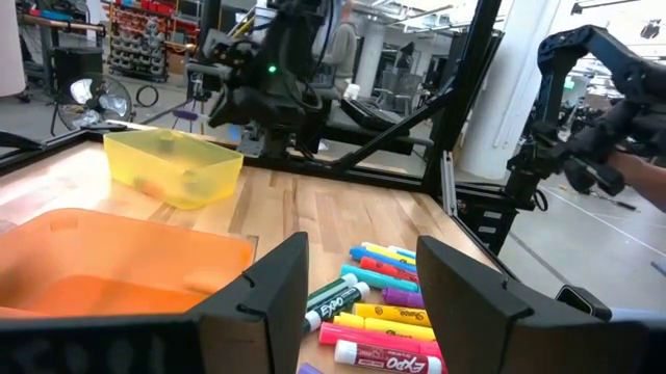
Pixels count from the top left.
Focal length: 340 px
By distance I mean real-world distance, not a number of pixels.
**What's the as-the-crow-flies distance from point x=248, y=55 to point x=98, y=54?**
404 centimetres

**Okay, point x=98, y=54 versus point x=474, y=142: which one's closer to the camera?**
point x=98, y=54

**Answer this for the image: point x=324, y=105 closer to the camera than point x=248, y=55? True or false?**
false

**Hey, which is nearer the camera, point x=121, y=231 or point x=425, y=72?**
point x=121, y=231

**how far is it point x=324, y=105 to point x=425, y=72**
394 centimetres

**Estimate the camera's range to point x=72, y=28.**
355 centimetres

